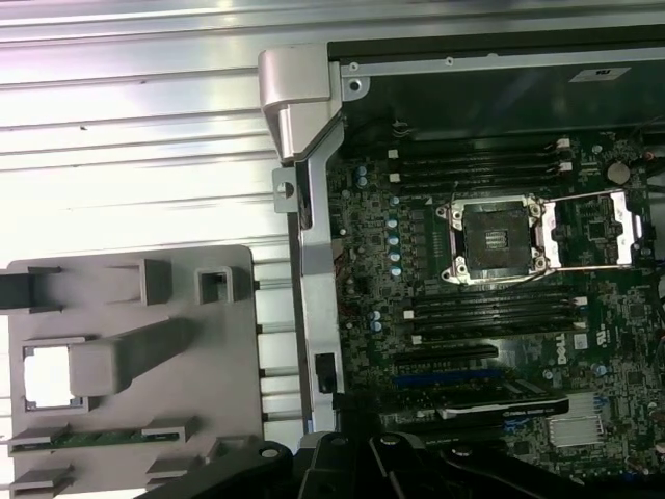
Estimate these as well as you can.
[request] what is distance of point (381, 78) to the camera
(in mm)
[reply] 217 millimetres
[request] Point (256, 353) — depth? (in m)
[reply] 0.366 metres
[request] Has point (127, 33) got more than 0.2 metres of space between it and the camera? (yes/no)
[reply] yes
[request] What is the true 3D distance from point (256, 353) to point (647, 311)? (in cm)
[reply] 35.1 centimetres
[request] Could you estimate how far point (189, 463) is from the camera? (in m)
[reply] 0.349 metres
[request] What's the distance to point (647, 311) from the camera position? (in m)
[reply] 0.362 metres
